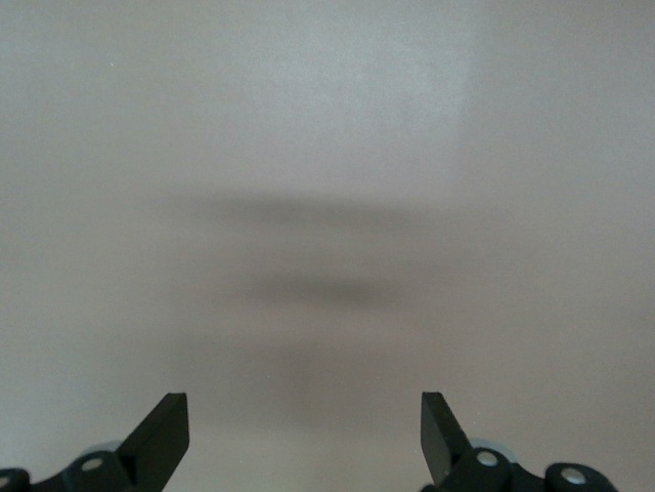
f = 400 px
- From where the camera stands, is pixel (x=472, y=452) or pixel (x=149, y=108) closer? Answer in a sentence.
- When pixel (x=472, y=452) and pixel (x=149, y=108) are compared by distance to the camera, the closer is pixel (x=472, y=452).
- Where along the depth axis is pixel (x=619, y=419), counting from the camera? Answer in a sentence.
- Pixel (x=619, y=419) appears at a camera distance of 540 millimeters.
- Depth reading at pixel (x=612, y=447)? Answer in a sentence.
- Pixel (x=612, y=447) has a depth from the camera of 554 millimeters.
